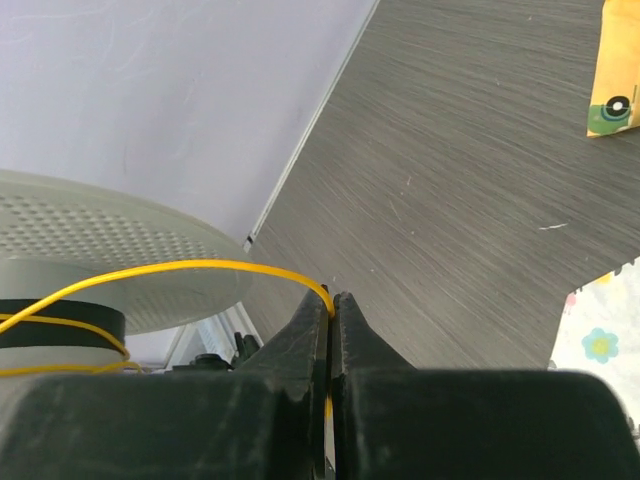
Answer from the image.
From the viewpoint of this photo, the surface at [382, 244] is 54 cm away.
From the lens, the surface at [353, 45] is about 69 cm away.
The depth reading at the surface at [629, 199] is 34 cm.
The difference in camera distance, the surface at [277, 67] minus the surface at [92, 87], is 10 cm.
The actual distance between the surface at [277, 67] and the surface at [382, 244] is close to 37 cm.
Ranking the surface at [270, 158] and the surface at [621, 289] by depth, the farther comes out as the surface at [270, 158].
